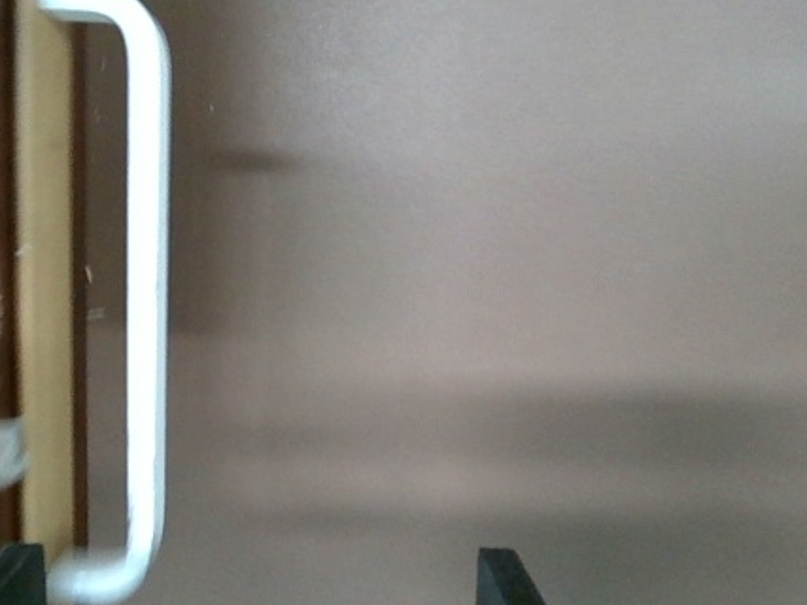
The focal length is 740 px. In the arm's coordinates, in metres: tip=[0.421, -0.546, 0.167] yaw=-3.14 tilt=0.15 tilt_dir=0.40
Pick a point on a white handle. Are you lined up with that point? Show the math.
White handle: at (84, 581)
Where the gripper would land: (342, 364)
Offset right in the picture ~ -0.059 m
Offset up in the picture ~ -0.026 m
Picture right, in the arm's axes = (cos(yaw), sin(yaw)) = (cos(-3.14), sin(-3.14)) = (-1.000, -0.002)
Picture up, in the arm's axes = (-sin(yaw), cos(yaw)) = (0.002, -1.000)
Move = offset right * picture right + offset up * picture up = -0.059 * (-1.000, -0.002) + (-0.026) * (0.002, -1.000) = (0.059, 0.026) m
New position = tip + move = (0.421, -0.546) + (0.059, 0.026) = (0.480, -0.520) m
Length of the move = sqrt(0.059**2 + 0.026**2) = 0.064 m
Lined up (within 0.02 m)? 0.064 >= 0.02, so no
